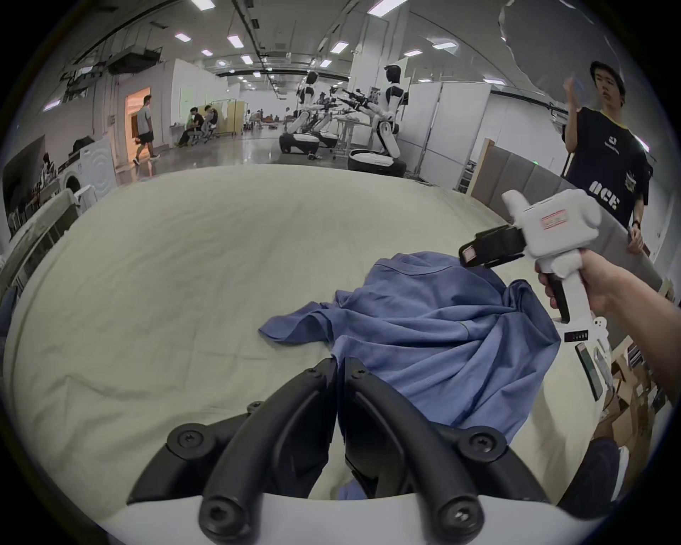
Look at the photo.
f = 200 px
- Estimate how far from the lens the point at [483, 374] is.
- The camera is 14.8 cm from the point at [483, 374].
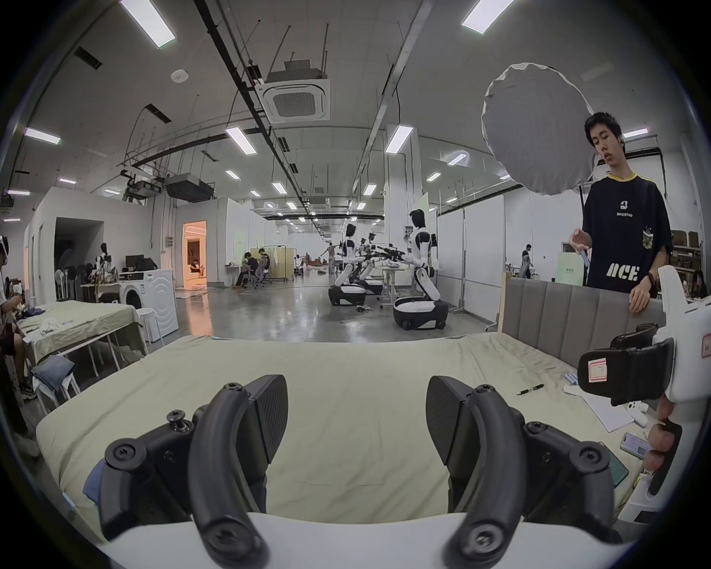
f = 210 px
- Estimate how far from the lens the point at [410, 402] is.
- The camera is 57.5 cm from the point at [410, 402].
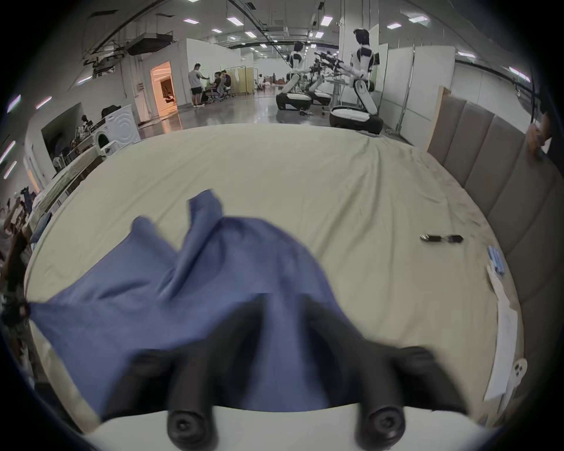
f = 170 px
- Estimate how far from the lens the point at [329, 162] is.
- The camera is 39.7 cm from the point at [329, 162].
